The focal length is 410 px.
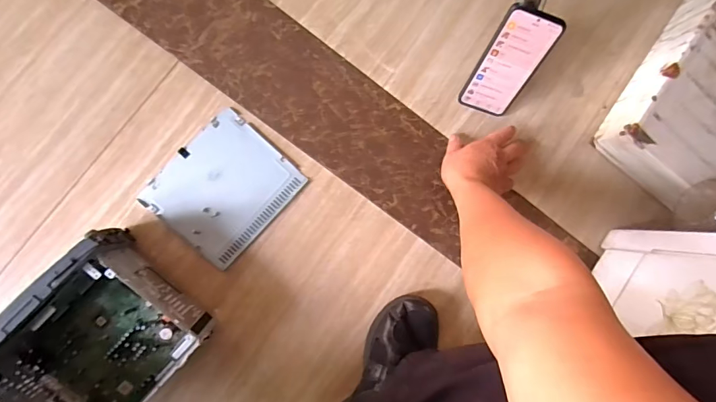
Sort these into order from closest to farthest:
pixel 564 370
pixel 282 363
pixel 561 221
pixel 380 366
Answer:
pixel 564 370
pixel 380 366
pixel 282 363
pixel 561 221

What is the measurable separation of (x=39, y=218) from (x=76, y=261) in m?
0.173

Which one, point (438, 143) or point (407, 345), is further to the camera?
point (438, 143)

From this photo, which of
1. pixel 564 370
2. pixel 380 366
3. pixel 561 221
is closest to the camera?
pixel 564 370

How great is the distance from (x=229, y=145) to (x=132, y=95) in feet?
0.496

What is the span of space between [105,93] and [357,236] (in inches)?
16.07

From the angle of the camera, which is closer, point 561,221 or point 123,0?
point 123,0

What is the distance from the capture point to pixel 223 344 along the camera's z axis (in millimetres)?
591

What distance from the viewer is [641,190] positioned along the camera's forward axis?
0.681m

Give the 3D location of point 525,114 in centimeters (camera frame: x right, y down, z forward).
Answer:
(27.3, -14.0, 66.4)

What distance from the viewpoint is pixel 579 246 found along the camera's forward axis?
0.667m

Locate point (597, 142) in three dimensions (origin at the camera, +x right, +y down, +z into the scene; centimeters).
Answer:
(39.0, -9.6, 65.8)

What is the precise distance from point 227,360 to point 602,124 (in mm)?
689

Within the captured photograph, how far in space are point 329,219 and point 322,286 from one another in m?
0.098

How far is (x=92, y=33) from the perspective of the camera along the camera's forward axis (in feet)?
1.968

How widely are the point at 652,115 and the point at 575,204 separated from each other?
0.170 m

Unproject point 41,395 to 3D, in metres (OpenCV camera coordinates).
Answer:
(-0.376, 0.231, 0.503)

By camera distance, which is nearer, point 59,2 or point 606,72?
point 59,2

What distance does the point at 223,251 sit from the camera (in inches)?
23.31

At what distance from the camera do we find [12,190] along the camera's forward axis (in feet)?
1.879

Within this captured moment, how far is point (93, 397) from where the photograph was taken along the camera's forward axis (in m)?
0.539

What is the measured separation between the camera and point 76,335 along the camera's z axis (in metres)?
0.546

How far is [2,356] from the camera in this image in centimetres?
51.6
